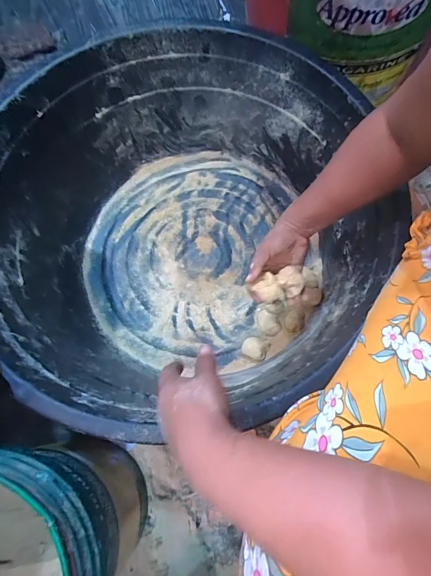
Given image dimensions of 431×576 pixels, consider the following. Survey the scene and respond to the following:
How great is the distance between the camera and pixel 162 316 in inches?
29.22

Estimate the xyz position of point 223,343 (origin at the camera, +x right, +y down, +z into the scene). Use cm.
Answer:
(2.3, 11.7, 70.7)

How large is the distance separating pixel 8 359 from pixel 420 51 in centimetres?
85.8

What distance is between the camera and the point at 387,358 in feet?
0.92

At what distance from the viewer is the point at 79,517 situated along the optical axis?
1.303 feet

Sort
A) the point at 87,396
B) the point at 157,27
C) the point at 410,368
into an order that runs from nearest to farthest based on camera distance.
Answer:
the point at 410,368, the point at 87,396, the point at 157,27

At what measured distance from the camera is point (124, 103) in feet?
2.37

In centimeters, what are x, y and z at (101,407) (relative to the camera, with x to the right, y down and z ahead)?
(-14.7, 16.0, 46.8)

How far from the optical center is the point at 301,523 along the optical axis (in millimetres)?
187

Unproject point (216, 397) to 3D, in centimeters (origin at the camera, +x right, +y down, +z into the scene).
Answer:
(0.3, 9.5, 29.0)

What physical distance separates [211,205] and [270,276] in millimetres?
346

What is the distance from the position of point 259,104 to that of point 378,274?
1.456 feet

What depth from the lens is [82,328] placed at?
0.70 meters

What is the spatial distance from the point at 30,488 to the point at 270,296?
372 millimetres

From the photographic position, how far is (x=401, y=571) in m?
0.15

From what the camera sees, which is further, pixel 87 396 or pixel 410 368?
pixel 87 396

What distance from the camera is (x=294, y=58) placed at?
58.3 centimetres

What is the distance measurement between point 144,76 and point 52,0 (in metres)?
0.70

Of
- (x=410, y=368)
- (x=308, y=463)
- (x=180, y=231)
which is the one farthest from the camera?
(x=180, y=231)

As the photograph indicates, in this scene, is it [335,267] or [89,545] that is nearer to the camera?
[89,545]

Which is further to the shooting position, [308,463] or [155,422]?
[155,422]

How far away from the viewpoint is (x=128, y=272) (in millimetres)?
778

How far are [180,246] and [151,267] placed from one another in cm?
7.9
